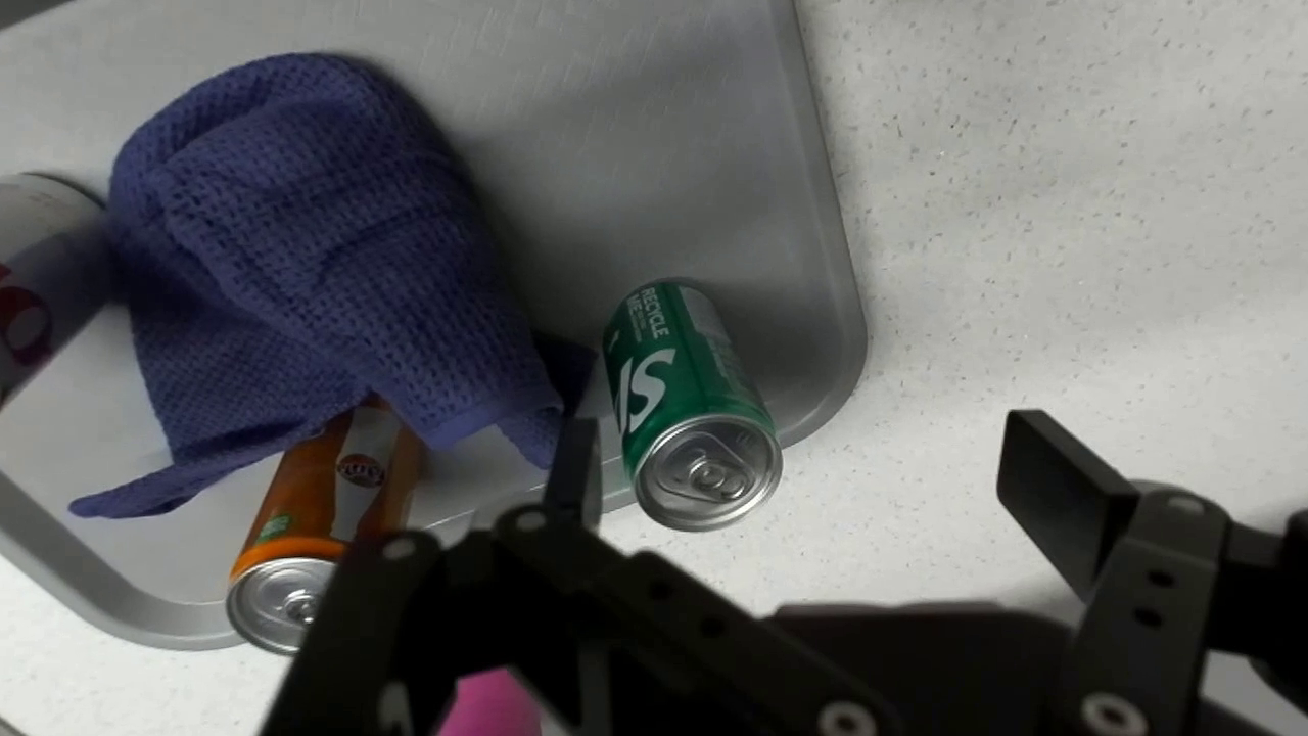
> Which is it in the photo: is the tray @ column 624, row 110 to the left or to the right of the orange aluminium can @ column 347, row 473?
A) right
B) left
A
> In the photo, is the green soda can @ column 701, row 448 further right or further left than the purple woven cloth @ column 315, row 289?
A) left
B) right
B
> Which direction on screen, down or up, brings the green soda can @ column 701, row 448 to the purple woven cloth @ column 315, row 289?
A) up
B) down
A
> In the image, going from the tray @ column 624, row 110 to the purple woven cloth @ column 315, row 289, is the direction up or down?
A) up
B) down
B
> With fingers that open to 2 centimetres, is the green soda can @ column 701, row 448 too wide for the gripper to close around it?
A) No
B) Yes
B
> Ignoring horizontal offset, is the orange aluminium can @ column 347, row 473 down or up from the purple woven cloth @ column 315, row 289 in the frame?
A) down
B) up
A
